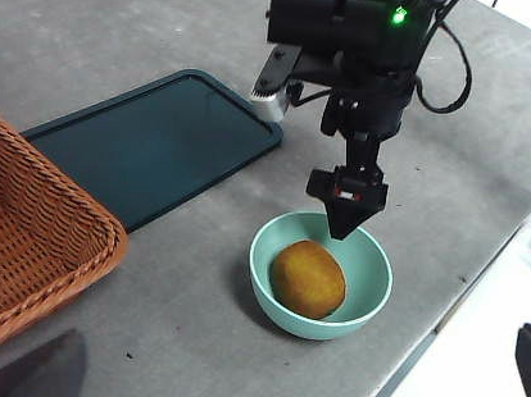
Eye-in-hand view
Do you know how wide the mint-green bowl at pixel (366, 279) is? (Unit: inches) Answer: 4.7in
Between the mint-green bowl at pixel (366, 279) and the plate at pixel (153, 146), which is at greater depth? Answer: the plate
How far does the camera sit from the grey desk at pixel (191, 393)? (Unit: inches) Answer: 17.1in
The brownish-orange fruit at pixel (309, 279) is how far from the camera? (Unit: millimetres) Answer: 479mm
